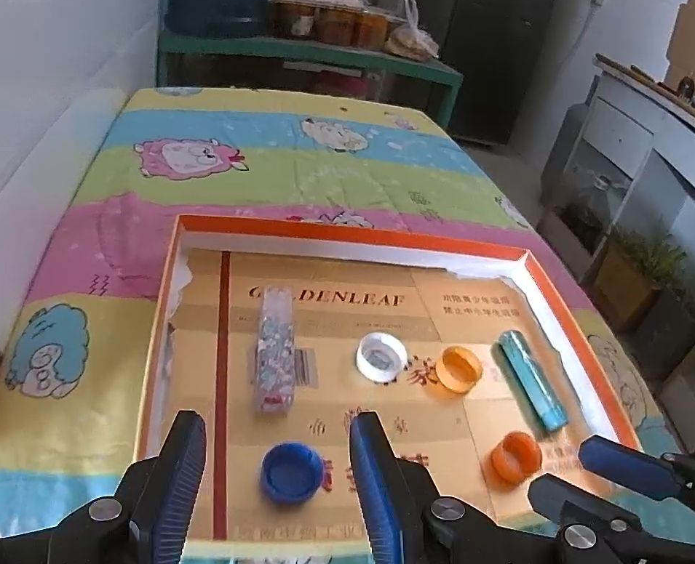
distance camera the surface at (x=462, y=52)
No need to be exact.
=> 198 centimeters
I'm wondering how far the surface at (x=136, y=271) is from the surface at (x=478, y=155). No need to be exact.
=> 222 centimeters
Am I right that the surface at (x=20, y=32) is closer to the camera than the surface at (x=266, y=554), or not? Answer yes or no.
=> no
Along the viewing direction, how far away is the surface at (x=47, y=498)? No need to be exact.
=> 16 centimeters
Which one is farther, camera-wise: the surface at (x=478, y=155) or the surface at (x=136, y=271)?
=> the surface at (x=478, y=155)
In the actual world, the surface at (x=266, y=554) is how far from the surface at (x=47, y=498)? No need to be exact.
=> 11 centimeters
